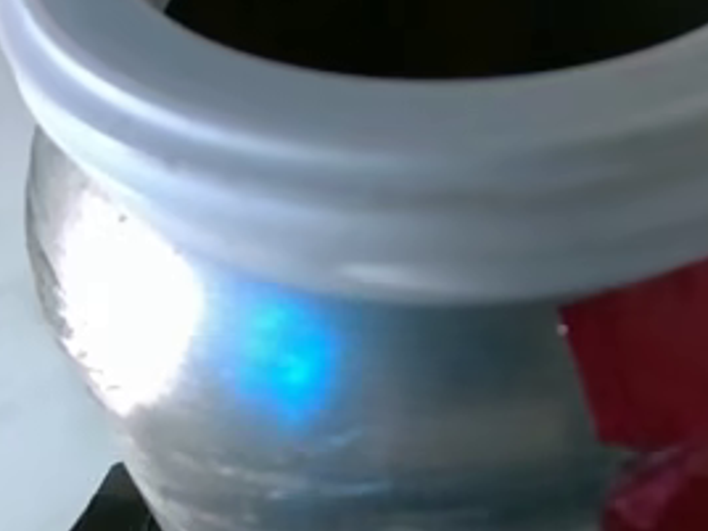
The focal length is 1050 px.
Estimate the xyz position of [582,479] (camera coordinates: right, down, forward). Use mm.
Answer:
(13, 12, 59)

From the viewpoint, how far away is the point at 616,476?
0.059 meters

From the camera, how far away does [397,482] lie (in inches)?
2.30

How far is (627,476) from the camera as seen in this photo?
6.0 cm

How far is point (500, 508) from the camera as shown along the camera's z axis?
0.059m

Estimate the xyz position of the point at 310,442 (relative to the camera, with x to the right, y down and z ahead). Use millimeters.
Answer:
(-2, 10, 59)

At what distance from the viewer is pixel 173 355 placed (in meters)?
0.060

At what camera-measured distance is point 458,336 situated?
0.182 feet

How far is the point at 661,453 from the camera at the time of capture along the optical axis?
5.9 cm

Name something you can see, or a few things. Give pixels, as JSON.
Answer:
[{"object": "bottle", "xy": [468, 305]}]

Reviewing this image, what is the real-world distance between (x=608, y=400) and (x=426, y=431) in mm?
10

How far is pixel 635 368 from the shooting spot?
0.057m
